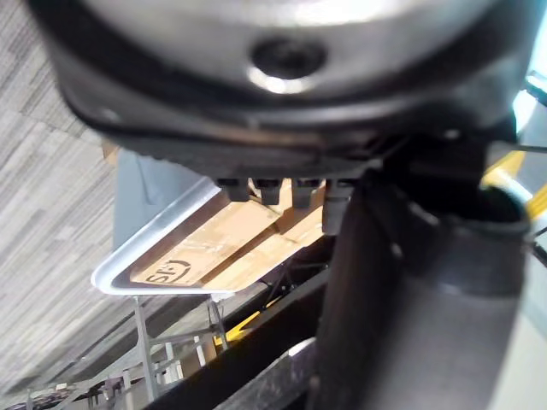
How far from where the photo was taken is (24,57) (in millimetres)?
553

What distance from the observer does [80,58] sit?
0.039 m

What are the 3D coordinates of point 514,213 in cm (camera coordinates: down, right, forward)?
(-0.1, 3.7, 4.1)

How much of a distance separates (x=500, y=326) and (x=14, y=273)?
171.1 centimetres

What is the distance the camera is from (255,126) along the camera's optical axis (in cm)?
4.6

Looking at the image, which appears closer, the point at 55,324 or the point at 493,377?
the point at 493,377

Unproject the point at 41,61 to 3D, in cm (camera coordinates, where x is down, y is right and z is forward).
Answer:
(-38.3, -57.5, 57.4)

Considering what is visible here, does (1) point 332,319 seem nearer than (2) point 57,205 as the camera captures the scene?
Yes

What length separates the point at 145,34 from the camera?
3.7 centimetres

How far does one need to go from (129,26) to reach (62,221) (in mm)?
1311

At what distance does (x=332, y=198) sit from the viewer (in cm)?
10.9

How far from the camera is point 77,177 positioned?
34.55 inches

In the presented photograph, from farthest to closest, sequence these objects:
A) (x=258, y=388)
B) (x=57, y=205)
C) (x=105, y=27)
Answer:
(x=57, y=205) → (x=258, y=388) → (x=105, y=27)

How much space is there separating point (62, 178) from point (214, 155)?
3.628 feet

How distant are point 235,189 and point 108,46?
7.1cm

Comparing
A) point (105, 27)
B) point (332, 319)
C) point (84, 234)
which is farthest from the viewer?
point (84, 234)

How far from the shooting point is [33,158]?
76.0cm

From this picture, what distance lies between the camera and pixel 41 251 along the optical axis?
1.107 metres

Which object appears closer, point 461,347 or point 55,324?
point 461,347

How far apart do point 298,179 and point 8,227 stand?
133.2 cm

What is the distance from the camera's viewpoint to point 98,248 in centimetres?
126.3

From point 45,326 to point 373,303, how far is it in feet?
7.972

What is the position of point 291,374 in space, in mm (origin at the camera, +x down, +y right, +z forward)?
(47, 2, 80)
